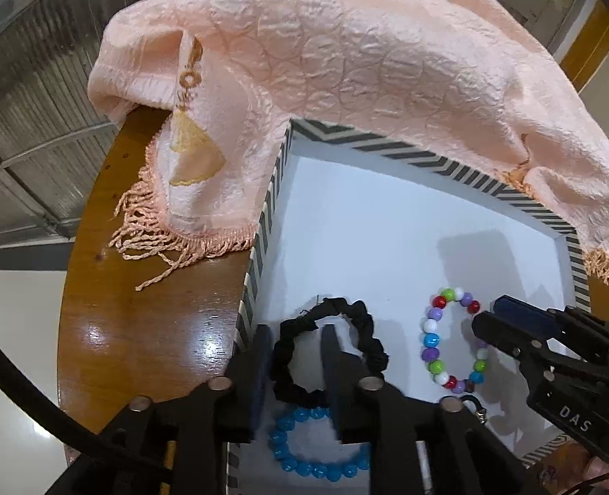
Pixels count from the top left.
(1) How far is the peach scarf at (x=341, y=60) from where the picture was taken in cm?
Solution: 14.8 cm
(2) Could you estimate how far the wooden table at (x=145, y=299) is from the camera in cm?
Solution: 14.5 cm
(3) Ranking pixel (x=344, y=209) and the black scrunchie at (x=367, y=320) by distance from the camera, which comes out farther?
Solution: pixel (x=344, y=209)
(4) Estimate the depth separation of pixel (x=375, y=78) relative to pixel (x=309, y=463). Measure in cm.
Solution: 4.7 cm
